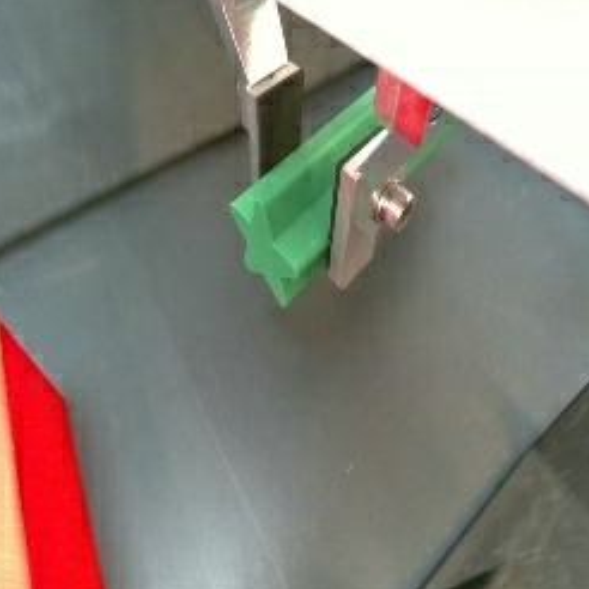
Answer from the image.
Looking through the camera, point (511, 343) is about 17.9 cm away.
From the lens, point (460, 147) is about 24.7 cm away.
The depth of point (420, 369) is 17.2 cm.
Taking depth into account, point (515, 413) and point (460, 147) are 14.0 cm apart.
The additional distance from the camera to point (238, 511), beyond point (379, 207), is 3.1 cm.
